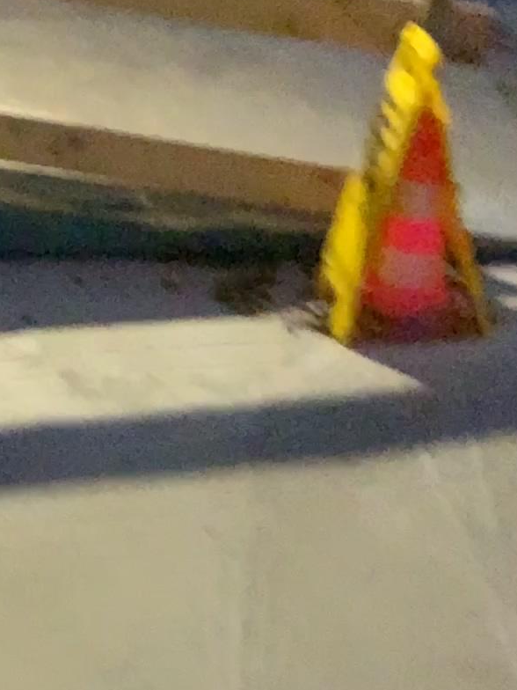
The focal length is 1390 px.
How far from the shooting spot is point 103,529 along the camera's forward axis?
2.41 metres

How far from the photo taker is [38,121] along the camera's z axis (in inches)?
132

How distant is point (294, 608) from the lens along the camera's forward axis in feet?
7.32

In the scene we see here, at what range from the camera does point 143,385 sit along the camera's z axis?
9.53ft

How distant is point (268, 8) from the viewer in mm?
3285

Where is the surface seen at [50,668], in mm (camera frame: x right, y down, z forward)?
(-315, 493, 2081)

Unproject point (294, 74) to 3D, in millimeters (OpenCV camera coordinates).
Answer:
(106, -810, 4279)

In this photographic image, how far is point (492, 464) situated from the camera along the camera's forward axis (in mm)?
2644

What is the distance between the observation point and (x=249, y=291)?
3.32 metres

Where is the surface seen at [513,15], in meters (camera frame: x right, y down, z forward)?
(0.83, -1.08, 4.77)

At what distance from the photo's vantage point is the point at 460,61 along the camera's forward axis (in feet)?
14.5

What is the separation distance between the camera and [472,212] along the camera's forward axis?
3.68 meters
